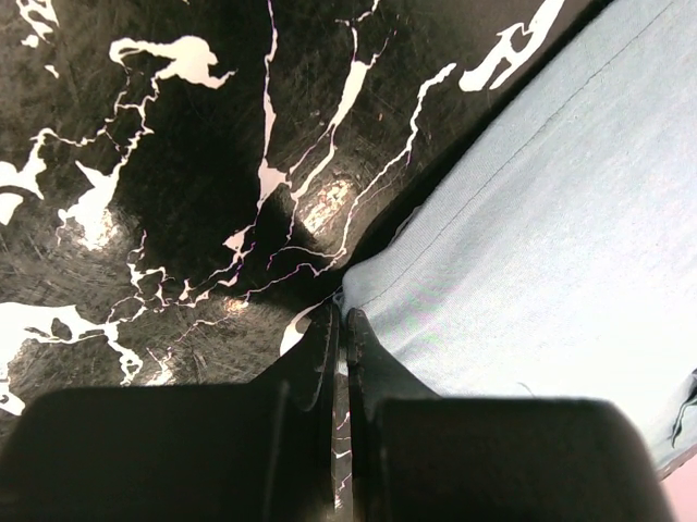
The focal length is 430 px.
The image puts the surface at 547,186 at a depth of 0.162 m.
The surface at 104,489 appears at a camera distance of 0.030 m.
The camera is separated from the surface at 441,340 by 0.193 m.
